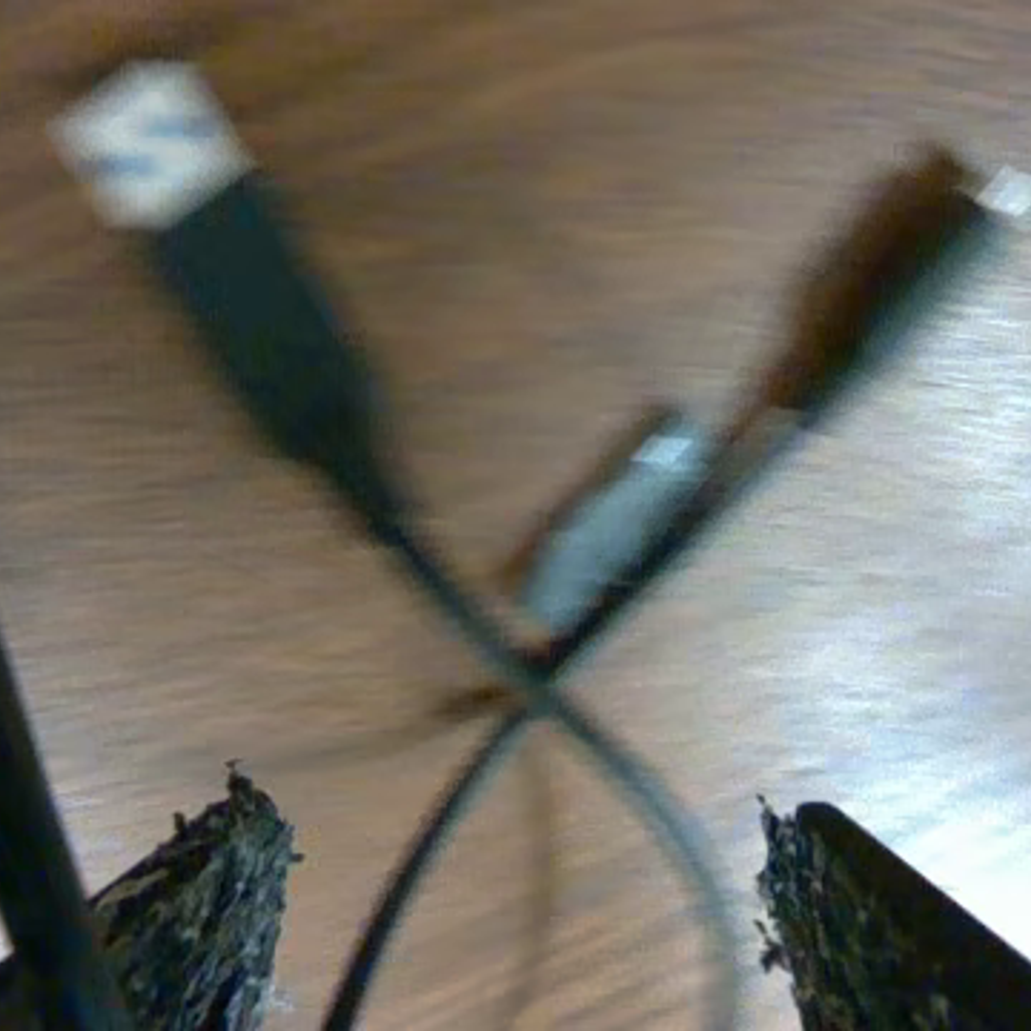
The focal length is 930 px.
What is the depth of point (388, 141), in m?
0.102
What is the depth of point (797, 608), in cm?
14.5
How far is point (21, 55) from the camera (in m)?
0.090
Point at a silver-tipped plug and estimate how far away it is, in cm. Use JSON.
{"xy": [164, 144], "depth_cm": 9.6}
